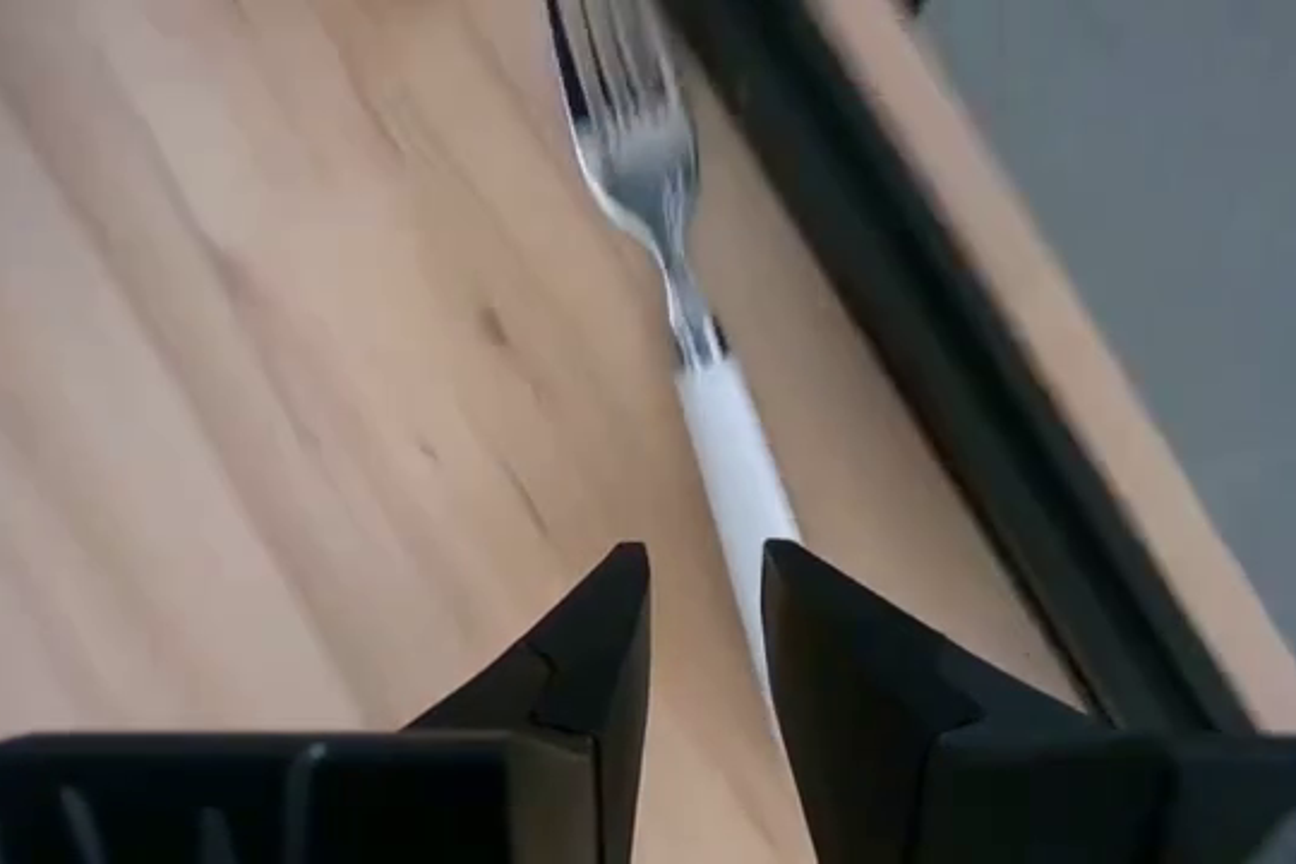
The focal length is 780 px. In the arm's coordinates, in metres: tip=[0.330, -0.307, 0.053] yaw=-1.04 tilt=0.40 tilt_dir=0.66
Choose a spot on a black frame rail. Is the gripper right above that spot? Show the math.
Black frame rail: pixel (932, 361)
Spot straight below the gripper: (704, 534)
Offset right in the picture: about 0.044 m
Offset up in the picture: about 0.034 m
Picture right, in the arm's axes = (cos(yaw), sin(yaw)) = (cos(-1.04), sin(-1.04)) = (0.506, -0.862)
Picture up, in the arm's axes = (-sin(yaw), cos(yaw)) = (0.862, 0.506)
Move = offset right * picture right + offset up * picture up = 0.044 * (0.506, -0.862) + 0.034 * (0.862, 0.506) = (0.052, -0.021) m
Target = tip + move = (0.330, -0.307) + (0.052, -0.021) = (0.382, -0.328) m
Length of the move = sqrt(0.052^2 + (-0.021)^2) = 0.056 m
Lined up (within 0.02 m)? 0.056 >= 0.02, so no
